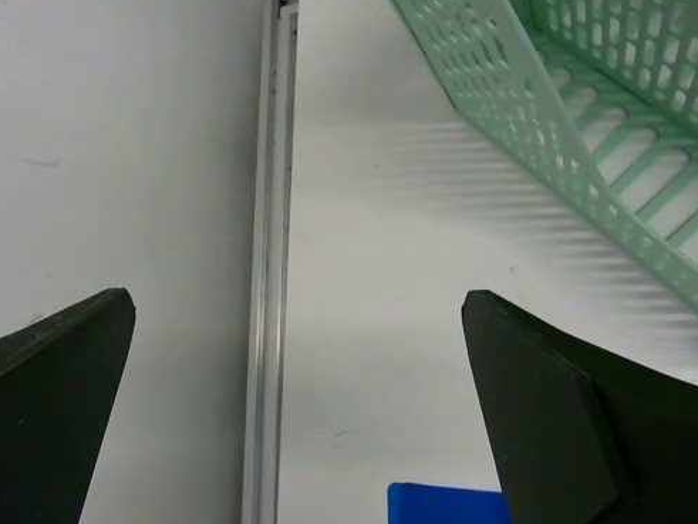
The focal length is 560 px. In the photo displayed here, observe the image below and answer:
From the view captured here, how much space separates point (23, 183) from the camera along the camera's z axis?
365 mm

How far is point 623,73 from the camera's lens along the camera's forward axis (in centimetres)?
34.9

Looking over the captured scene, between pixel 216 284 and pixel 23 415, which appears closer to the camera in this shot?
pixel 23 415

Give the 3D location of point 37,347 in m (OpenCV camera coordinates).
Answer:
(-0.057, 0.016, 0.099)

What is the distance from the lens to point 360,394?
0.413 metres

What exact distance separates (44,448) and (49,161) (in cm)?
34.1

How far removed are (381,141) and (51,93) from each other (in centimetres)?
25.0

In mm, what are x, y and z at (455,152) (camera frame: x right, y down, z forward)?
(79, -81, 413)

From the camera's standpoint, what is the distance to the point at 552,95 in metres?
0.222

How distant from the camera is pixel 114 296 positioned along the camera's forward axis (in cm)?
13.7

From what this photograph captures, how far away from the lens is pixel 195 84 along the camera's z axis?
1.747 feet

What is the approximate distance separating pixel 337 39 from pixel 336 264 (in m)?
0.198

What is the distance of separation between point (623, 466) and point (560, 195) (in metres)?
0.321

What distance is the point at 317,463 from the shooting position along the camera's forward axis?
0.417 metres

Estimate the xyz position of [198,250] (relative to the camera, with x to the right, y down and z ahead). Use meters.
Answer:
(-0.144, -0.011, 0.524)

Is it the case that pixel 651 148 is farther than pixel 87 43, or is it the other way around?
pixel 87 43

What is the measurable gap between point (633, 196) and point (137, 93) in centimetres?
39.2

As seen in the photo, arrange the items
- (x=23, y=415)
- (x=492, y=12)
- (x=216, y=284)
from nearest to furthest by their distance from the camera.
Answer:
(x=23, y=415)
(x=492, y=12)
(x=216, y=284)

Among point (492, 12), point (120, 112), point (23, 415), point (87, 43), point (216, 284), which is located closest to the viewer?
point (23, 415)

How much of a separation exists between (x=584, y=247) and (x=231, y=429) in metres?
0.368

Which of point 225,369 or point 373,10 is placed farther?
point 225,369

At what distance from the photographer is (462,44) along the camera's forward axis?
25.0 centimetres

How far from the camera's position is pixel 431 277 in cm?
40.6
